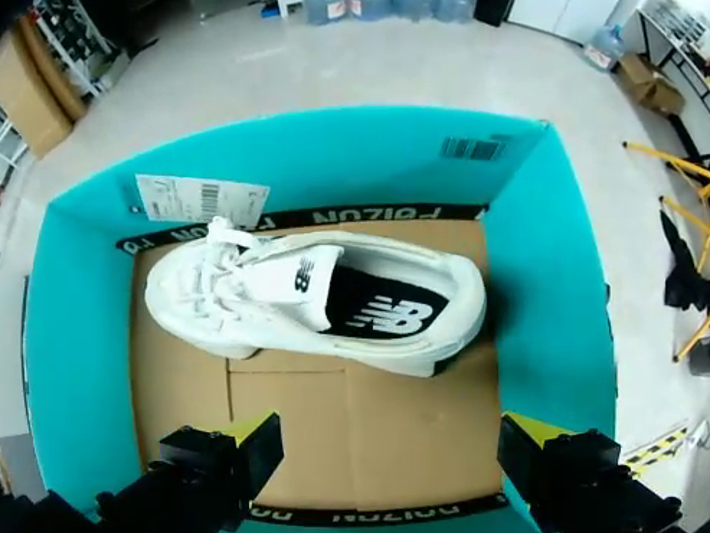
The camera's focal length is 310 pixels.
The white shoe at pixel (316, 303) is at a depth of 16.1 cm.
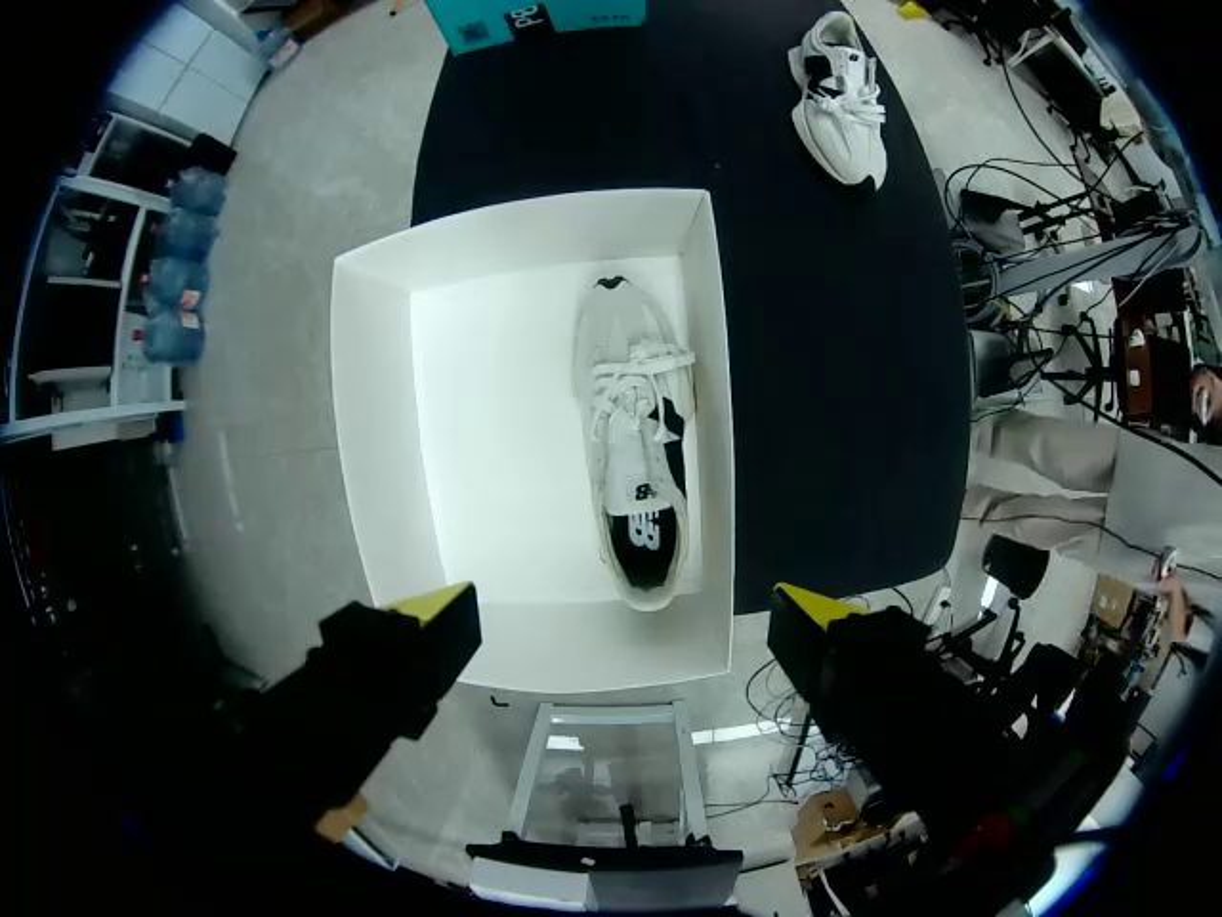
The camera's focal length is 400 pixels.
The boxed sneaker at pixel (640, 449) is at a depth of 31.9 cm.
